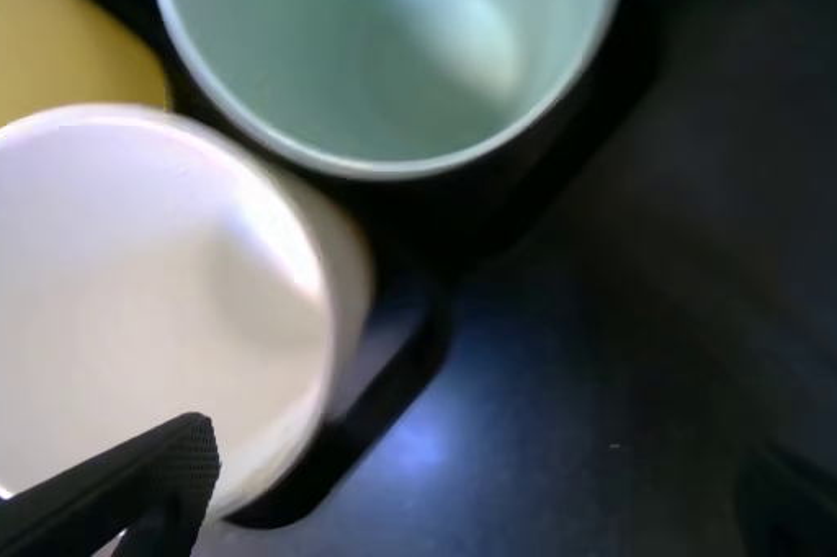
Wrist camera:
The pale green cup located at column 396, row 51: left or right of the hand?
left
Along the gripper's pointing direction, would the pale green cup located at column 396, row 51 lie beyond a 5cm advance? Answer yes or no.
yes
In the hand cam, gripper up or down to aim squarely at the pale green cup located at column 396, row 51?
up
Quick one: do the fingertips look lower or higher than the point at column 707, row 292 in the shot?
lower
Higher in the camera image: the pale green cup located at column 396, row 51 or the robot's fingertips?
the pale green cup located at column 396, row 51
